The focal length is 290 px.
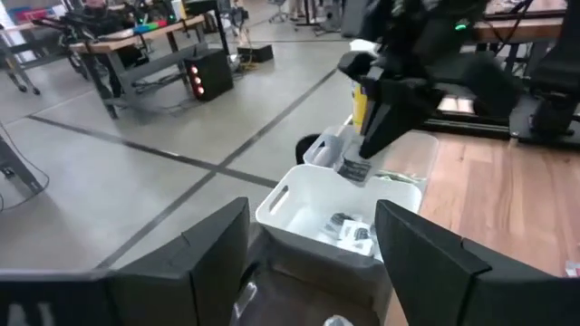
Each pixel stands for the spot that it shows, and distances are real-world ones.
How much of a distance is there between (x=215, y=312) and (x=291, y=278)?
13.53 inches

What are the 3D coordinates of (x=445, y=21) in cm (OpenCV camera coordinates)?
(12.8, -12.1, 24.2)

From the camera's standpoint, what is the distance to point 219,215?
3.50 inches

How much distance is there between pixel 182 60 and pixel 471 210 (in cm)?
340.8

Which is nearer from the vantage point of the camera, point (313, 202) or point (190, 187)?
point (313, 202)

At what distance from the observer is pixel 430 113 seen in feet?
0.85

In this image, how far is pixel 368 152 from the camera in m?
0.29

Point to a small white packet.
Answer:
(353, 170)

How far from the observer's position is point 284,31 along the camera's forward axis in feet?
18.16

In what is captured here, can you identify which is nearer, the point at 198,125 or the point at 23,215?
the point at 23,215

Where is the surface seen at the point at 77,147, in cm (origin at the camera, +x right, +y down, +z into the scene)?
(-214.4, -18.5, 290.6)

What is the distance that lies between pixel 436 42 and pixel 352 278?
254mm

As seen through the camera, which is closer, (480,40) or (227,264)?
(227,264)

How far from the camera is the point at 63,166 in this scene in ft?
8.61

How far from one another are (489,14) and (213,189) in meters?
1.81

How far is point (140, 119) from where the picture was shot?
10.601ft

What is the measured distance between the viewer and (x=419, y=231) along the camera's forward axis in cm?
7.9

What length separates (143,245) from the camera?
1676mm

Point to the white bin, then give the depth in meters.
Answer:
[290,204], 0.464 meters
